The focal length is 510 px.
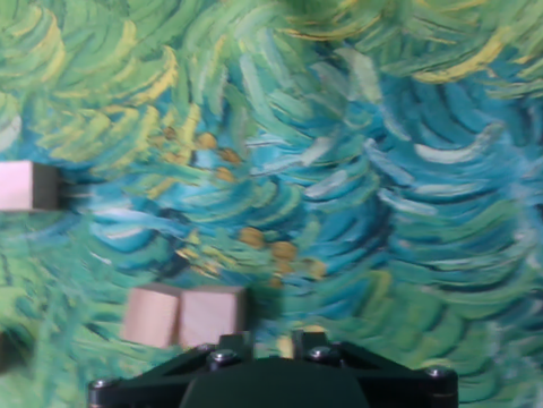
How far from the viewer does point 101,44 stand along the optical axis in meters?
0.335

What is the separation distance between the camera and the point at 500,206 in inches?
11.49

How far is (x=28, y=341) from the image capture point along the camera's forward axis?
334mm

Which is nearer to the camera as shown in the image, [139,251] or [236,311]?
[236,311]

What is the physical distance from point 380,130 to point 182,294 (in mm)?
151

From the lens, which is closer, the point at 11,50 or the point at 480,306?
the point at 480,306

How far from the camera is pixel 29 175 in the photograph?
31.2 cm

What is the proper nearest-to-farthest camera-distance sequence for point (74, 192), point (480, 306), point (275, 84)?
point (480, 306) → point (275, 84) → point (74, 192)

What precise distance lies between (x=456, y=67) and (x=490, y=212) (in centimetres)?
8.7

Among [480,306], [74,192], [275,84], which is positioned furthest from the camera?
[74,192]

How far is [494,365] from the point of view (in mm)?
289

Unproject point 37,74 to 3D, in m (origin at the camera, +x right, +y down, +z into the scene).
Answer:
(-0.154, -0.085, 0.341)

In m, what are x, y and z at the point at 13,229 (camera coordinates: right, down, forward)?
(-0.169, 0.017, 0.339)

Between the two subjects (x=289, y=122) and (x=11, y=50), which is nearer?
(x=289, y=122)

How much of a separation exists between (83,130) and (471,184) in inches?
9.60

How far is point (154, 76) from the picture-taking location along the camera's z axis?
328 mm

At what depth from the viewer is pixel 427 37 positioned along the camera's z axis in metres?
0.302

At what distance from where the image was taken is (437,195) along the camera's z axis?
297 millimetres

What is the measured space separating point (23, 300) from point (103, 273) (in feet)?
0.188

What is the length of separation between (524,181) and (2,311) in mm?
332

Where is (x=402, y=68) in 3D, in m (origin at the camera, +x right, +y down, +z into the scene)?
(0.078, -0.081, 0.304)

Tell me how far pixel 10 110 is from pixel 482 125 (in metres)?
0.299

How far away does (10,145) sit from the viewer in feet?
1.122
